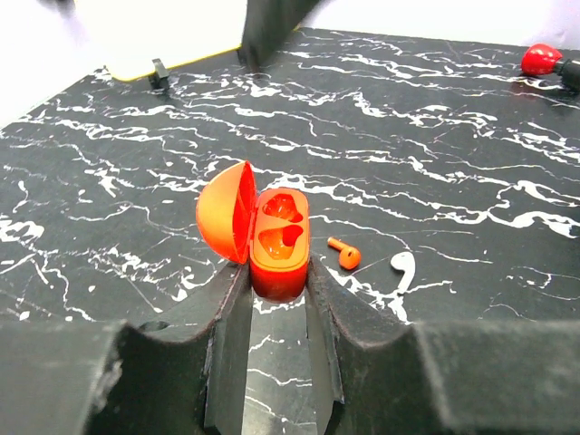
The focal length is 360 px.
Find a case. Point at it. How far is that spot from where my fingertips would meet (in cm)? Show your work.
Where the fingertips would meet: pixel (279, 265), depth ≈ 14.9 cm
Case: pixel (265, 228), depth ≈ 12.9 cm
Ahead = object depth - fingertip depth = 12.9 - 14.9 = -2.0 cm
Right of the fingertips ≈ -0.5 cm
Down from the fingertips ≈ -1.6 cm
Distance = sqrt(ahead^2 + right^2 + down^2) = sqrt((-2.0)^2 + (-0.5)^2 + (-1.6)^2) = 2.6 cm
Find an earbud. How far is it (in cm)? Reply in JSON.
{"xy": [349, 258], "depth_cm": 26.8}
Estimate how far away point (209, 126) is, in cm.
42.3
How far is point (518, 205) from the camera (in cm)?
30.8
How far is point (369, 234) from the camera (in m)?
0.295
